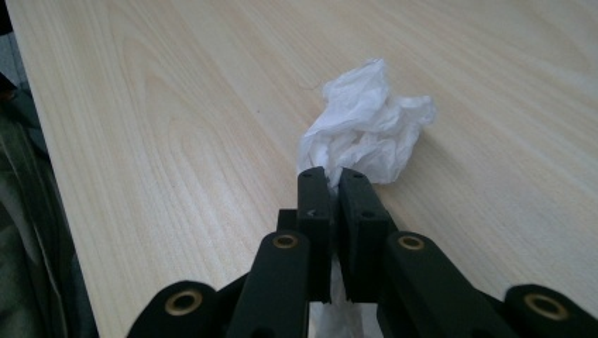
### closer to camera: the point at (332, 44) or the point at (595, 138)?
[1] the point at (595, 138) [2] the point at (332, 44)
1

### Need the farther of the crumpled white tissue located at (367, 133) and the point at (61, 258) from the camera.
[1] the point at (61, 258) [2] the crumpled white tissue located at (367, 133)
1

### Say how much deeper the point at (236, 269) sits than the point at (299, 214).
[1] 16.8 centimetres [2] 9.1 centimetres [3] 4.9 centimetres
3

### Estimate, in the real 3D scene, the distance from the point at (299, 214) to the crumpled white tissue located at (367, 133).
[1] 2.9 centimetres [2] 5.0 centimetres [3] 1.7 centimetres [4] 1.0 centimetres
2

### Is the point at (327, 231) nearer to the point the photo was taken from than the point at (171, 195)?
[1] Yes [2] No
1

